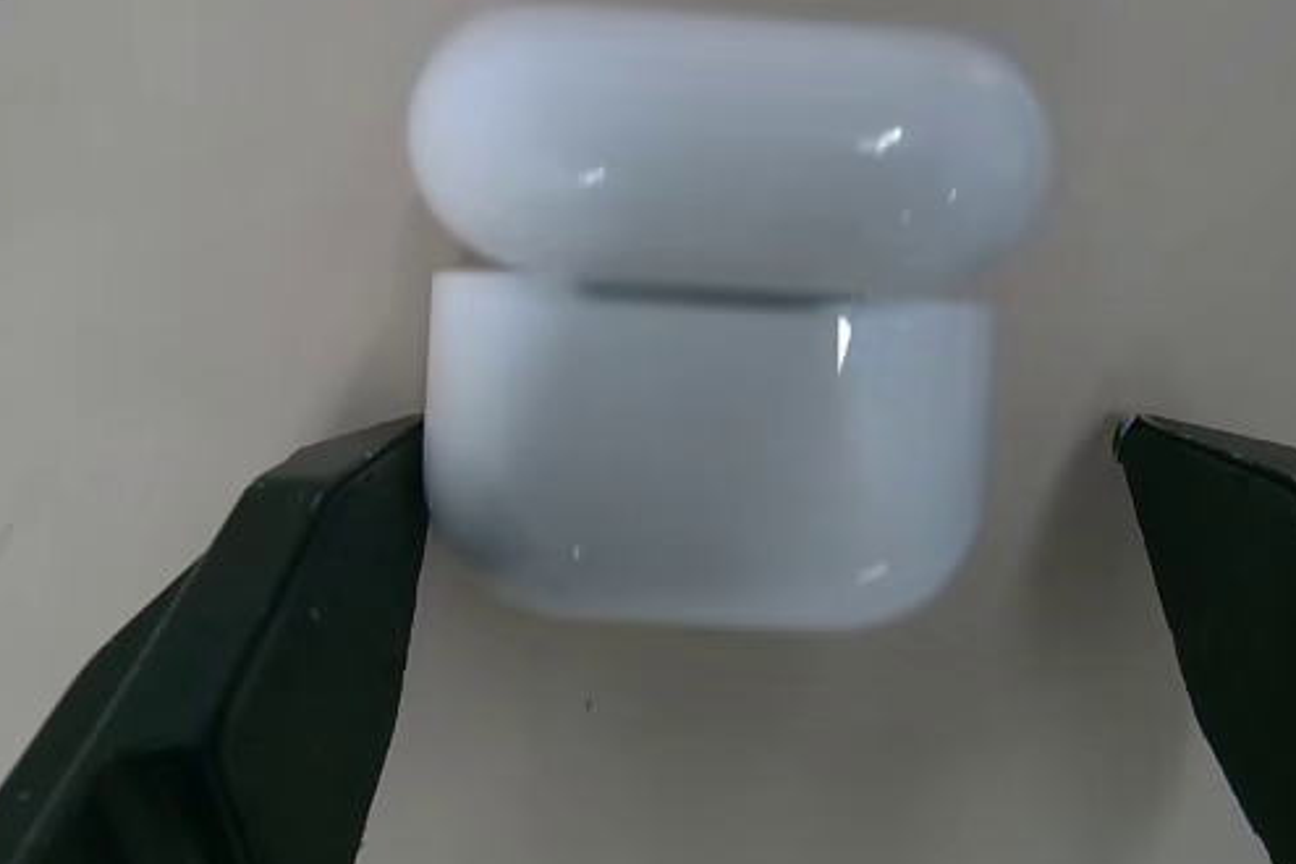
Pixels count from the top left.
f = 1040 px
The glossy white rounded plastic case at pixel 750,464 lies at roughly 3 inches from the camera.
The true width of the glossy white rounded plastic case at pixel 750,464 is 1 inch.
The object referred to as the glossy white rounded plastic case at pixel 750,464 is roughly 2 inches long.
